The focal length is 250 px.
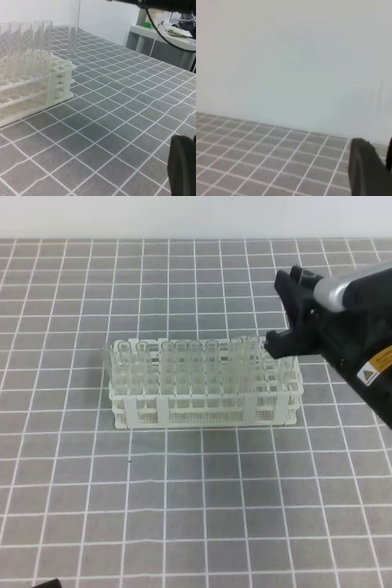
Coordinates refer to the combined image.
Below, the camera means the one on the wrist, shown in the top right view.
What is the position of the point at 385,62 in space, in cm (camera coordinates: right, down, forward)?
(17.9, -7.0, 49.6)

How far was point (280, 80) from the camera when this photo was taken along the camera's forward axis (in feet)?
1.997

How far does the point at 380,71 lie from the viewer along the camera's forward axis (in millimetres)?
507

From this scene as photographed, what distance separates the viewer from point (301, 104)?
608 mm

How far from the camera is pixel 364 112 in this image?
0.551m

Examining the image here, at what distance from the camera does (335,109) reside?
0.577 m

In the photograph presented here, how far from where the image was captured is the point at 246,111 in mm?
689

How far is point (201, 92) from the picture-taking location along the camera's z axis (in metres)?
0.738

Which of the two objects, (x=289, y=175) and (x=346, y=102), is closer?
(x=289, y=175)

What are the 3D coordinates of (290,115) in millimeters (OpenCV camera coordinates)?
(-10, 46, 634)

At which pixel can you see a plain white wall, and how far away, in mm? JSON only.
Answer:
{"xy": [281, 61], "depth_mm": 588}

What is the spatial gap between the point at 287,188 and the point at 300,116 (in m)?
0.226

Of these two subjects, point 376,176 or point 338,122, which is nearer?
point 376,176

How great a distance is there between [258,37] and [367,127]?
12.79 inches

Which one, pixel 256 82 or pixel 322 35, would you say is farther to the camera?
pixel 256 82

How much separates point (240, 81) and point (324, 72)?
0.236 metres

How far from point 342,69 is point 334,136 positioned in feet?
0.542

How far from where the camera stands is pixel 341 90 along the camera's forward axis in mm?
553
